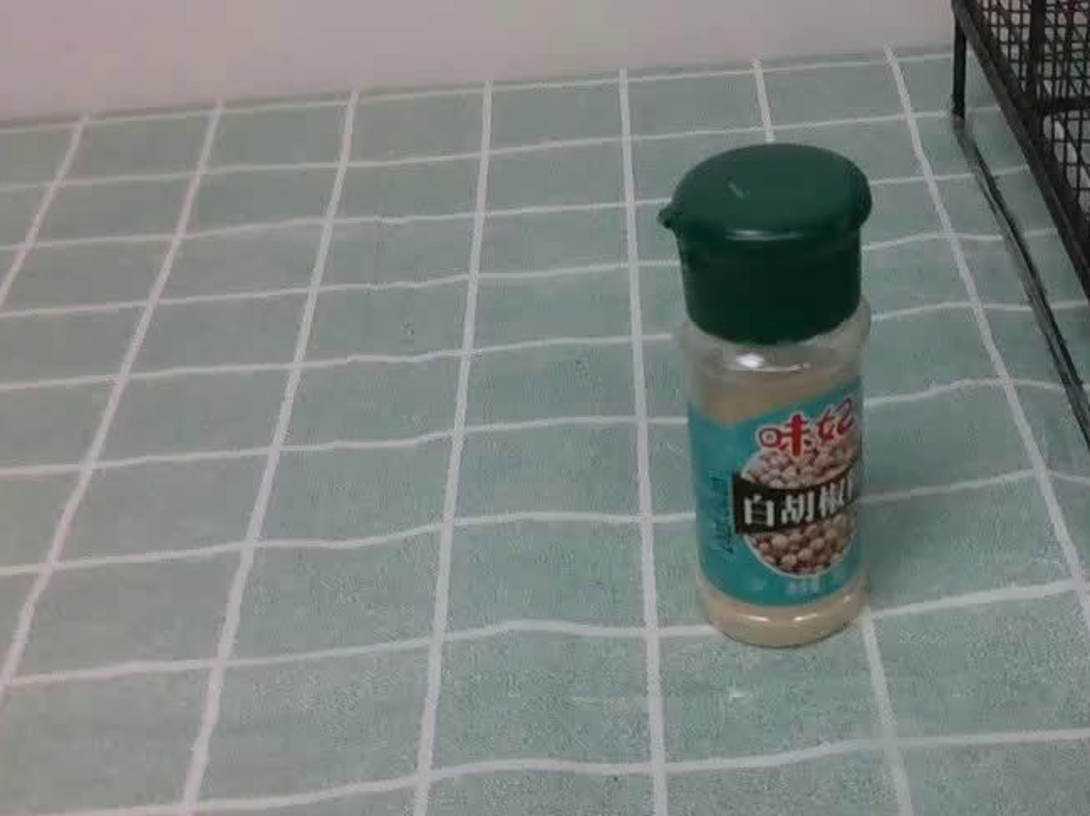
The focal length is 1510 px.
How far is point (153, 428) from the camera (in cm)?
39.5
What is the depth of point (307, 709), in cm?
31.8
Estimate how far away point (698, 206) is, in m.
0.271
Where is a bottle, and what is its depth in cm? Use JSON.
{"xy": [775, 391], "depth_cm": 28.5}
